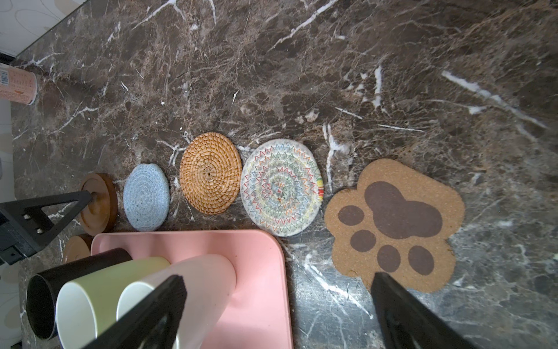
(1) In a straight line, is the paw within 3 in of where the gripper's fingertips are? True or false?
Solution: False.
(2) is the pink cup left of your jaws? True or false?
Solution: True.
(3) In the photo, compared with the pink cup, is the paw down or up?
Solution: Up.
